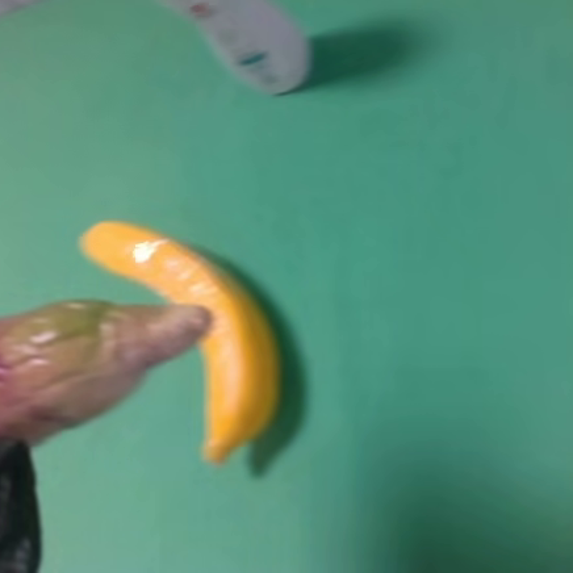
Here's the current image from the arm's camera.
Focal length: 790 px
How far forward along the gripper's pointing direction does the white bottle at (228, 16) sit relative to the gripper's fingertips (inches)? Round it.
The white bottle at (228, 16): 14 inches.
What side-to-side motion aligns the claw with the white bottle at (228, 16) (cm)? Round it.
5 centimetres left or so.
